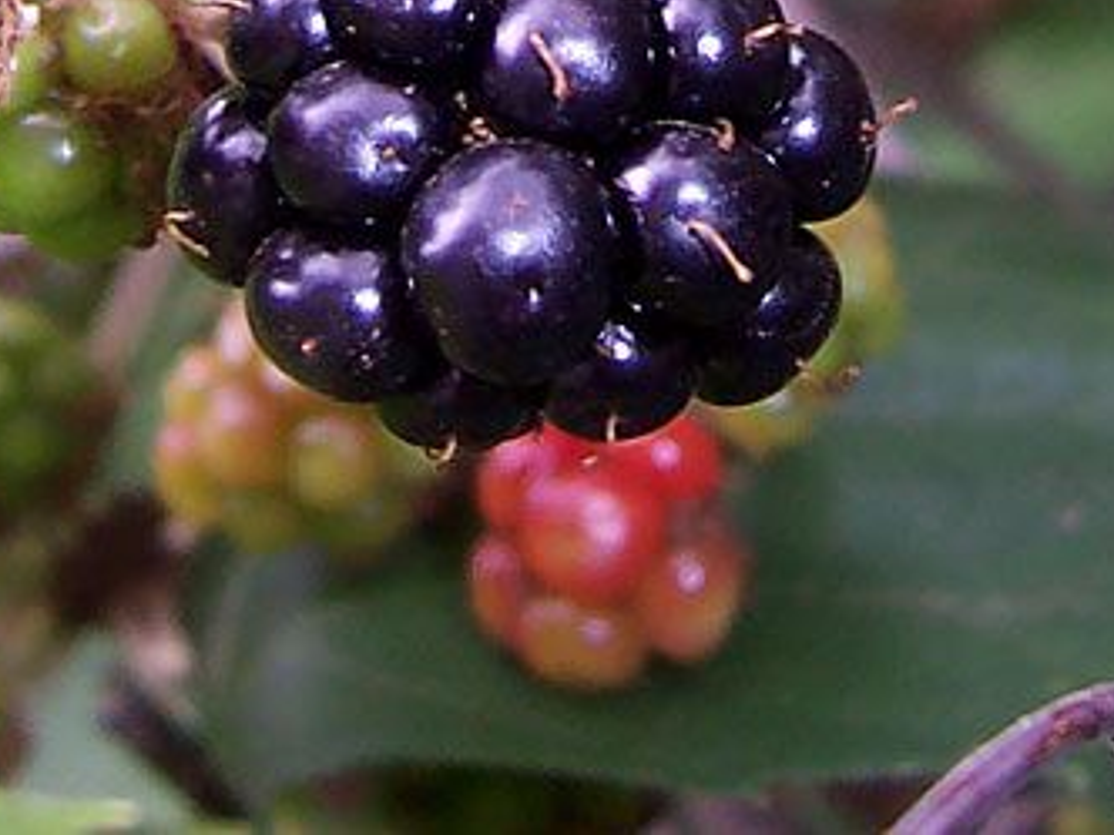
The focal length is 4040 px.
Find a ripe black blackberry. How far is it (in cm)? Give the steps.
Position in the image: (525, 159)
Edges: (209, 105), (840, 212)
Apparent size = √((840 − 209)² + (212 − 105)²) = 640 px
True size ≈ 2.1 cm
Depth = focal length × true size / apparent size = 4040 × 2.1 / 640 = 13.3 cm
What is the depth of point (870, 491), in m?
0.19
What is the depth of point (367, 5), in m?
0.13
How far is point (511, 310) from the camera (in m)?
0.13
